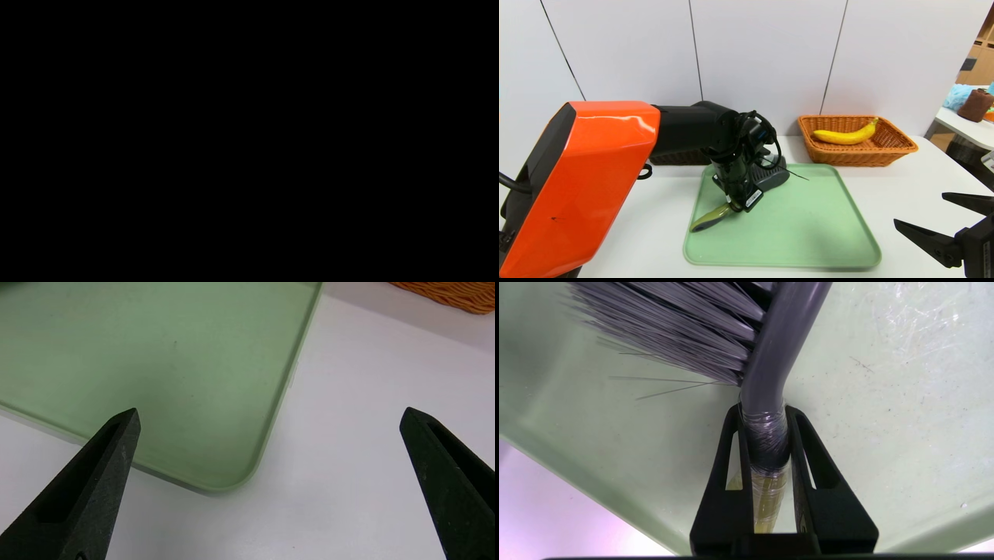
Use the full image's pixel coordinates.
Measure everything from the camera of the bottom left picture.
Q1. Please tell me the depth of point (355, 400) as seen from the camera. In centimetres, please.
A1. 31.4 cm.

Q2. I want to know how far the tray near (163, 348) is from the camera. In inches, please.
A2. 12.2 in.

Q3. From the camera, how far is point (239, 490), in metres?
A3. 0.276 m.

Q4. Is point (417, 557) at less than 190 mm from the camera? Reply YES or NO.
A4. NO.

